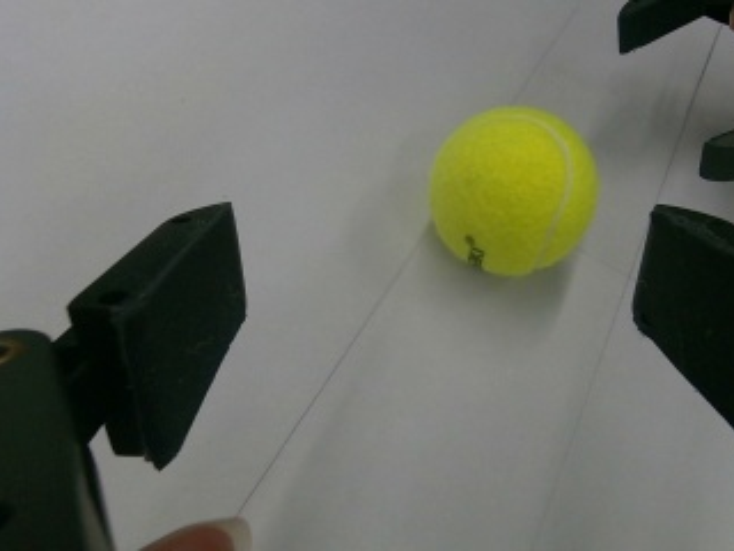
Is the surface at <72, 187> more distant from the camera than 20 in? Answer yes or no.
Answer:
No
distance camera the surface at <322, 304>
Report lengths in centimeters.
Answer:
About 20.4 cm
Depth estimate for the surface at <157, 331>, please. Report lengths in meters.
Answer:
About 0.075 m
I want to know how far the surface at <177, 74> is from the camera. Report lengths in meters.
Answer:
About 0.255 m
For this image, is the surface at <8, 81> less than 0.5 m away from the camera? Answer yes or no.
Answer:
Yes
